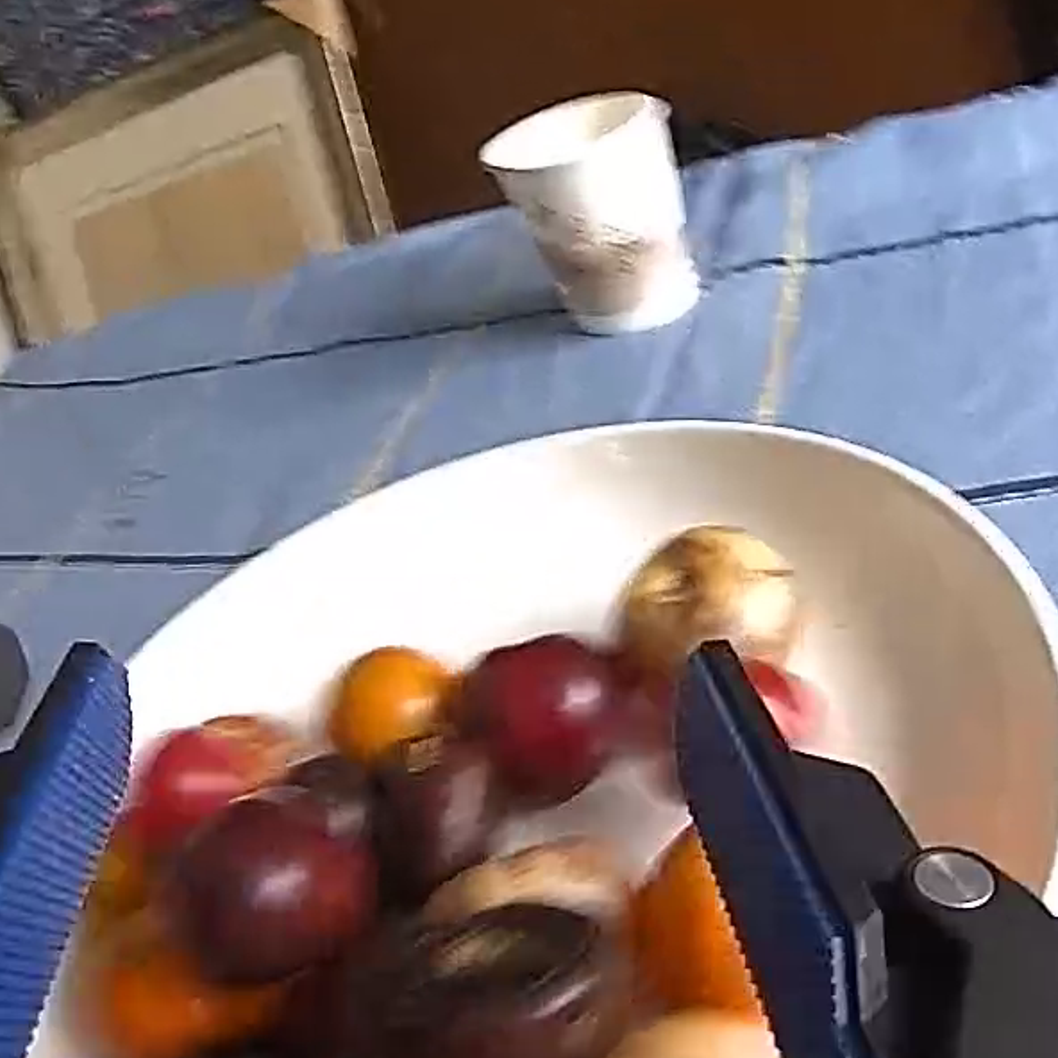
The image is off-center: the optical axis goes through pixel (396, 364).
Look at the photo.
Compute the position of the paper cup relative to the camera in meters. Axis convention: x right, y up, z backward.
(0.067, 0.082, -0.412)
